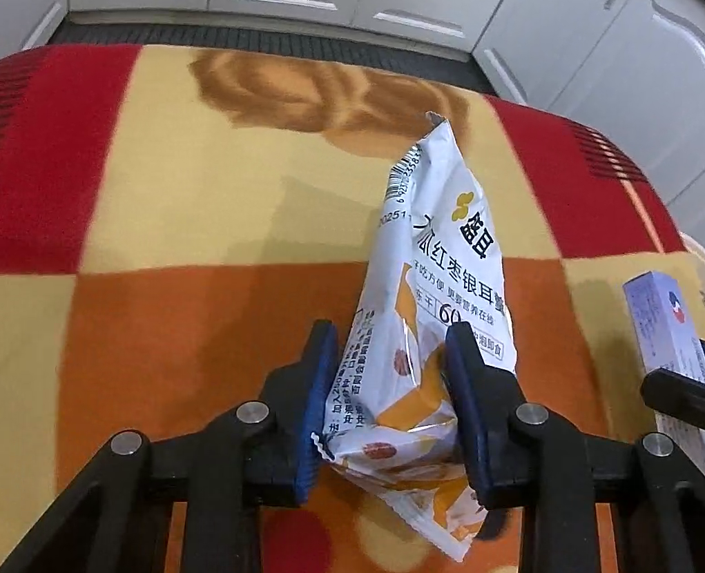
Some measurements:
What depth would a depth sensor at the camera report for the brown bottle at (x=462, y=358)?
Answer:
No brown bottle in view
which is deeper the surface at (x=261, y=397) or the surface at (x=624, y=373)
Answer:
The surface at (x=624, y=373)
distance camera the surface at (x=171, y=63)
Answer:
22.8 cm
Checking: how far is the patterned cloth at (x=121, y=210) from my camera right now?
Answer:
17.4 cm
